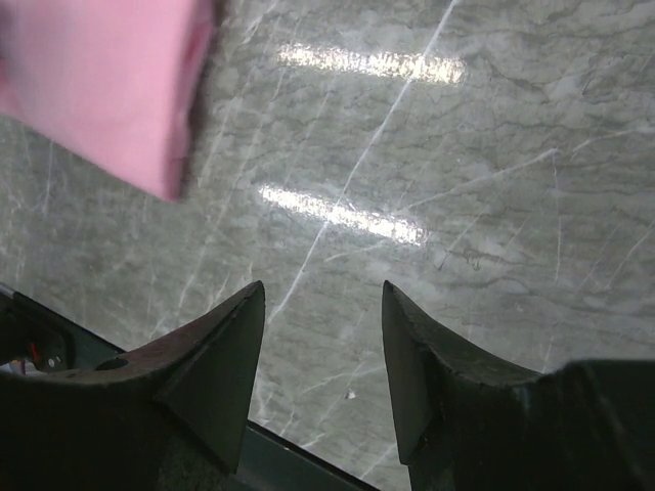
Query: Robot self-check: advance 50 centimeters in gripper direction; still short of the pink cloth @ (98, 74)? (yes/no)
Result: no
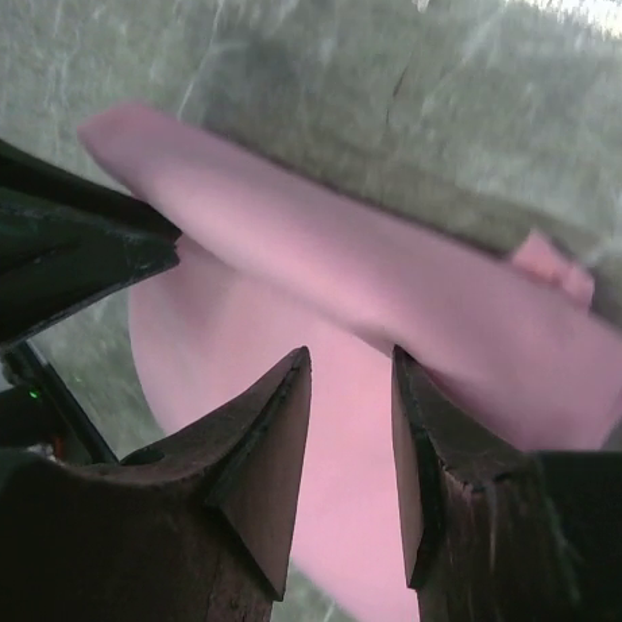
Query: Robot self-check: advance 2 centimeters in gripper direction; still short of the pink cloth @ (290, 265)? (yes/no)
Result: yes
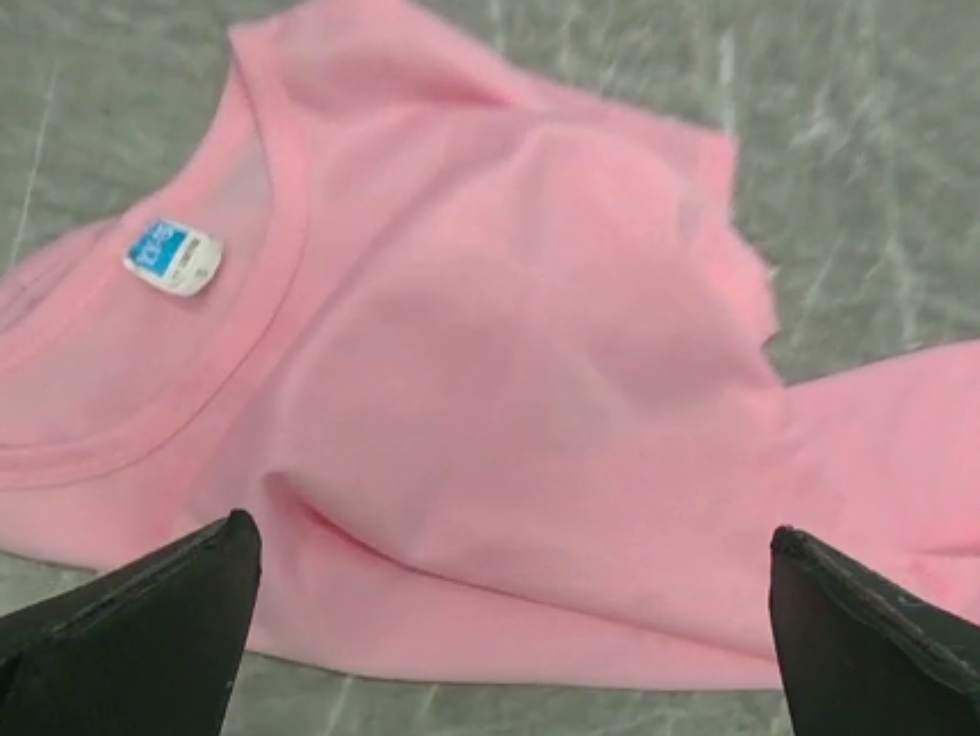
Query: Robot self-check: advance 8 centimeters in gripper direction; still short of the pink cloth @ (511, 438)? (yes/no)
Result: yes
